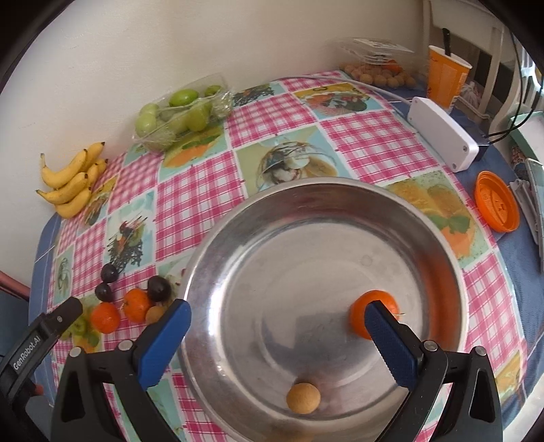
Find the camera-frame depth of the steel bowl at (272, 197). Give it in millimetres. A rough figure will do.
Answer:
178 millimetres
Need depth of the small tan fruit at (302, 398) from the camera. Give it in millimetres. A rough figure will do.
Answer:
121 millimetres
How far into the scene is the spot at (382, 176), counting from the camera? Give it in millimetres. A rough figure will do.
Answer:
202 millimetres
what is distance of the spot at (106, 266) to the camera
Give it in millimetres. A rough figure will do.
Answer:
207 millimetres
